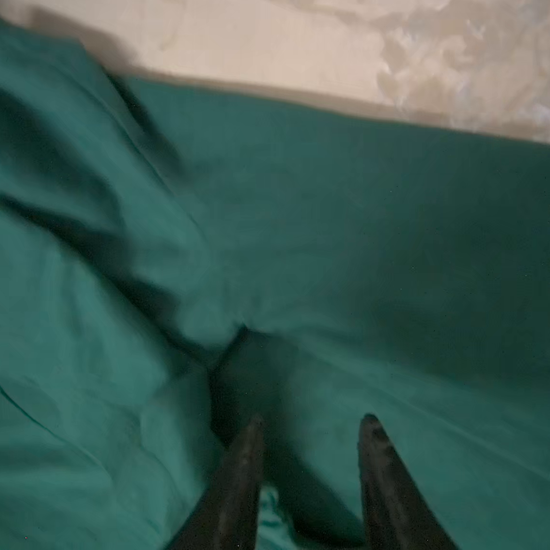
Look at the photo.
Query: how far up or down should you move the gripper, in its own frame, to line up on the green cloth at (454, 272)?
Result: 23 mm up
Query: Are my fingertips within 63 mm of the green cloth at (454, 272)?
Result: No
